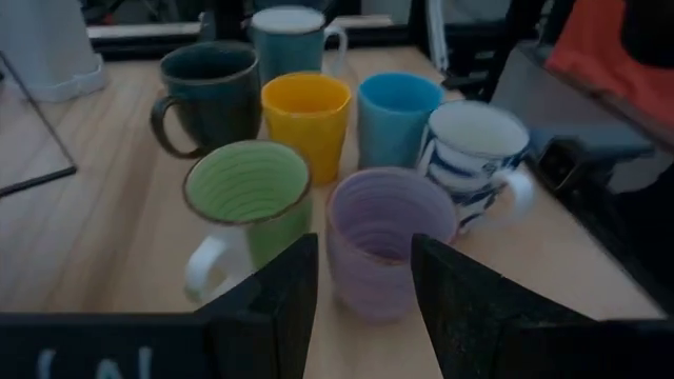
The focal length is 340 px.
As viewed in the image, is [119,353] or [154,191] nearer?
[119,353]

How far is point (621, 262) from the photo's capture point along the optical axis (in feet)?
1.048

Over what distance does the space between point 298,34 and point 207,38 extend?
0.976 feet

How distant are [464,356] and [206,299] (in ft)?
0.621

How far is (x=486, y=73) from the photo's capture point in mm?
764

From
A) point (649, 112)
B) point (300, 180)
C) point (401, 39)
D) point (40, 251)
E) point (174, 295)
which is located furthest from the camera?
point (649, 112)

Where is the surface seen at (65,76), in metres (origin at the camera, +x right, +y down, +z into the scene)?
(-0.394, -0.168, 0.486)

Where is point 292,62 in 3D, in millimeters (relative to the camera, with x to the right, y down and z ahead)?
(-62, -171, 444)

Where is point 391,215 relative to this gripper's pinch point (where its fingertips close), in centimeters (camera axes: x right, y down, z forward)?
(3.1, -0.2, 16.0)

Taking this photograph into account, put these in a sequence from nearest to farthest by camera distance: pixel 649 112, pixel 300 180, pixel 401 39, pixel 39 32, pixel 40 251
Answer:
pixel 300 180
pixel 40 251
pixel 39 32
pixel 401 39
pixel 649 112

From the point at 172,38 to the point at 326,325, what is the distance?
0.632 meters

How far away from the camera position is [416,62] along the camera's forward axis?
643mm

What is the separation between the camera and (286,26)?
429 mm

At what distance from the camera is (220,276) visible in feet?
0.964

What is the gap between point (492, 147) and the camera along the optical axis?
27.1cm

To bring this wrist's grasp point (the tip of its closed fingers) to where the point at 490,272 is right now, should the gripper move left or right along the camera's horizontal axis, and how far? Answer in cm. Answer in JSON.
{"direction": "right", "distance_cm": 2.4}

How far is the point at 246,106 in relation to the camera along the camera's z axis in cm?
35.5

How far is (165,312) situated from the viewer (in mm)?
270

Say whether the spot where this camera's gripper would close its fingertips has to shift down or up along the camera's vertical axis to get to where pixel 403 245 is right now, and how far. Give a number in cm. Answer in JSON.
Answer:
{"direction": "down", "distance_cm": 2.4}

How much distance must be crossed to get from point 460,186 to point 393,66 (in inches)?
16.15

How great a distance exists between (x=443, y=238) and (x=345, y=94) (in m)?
0.190

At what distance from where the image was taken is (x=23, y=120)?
0.457 metres

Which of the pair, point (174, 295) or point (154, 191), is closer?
point (174, 295)

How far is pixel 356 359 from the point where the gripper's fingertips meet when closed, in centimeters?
17.4

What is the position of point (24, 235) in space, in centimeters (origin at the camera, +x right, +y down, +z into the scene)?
(-29.8, 4.0, 31.9)

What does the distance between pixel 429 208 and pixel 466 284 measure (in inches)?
6.96
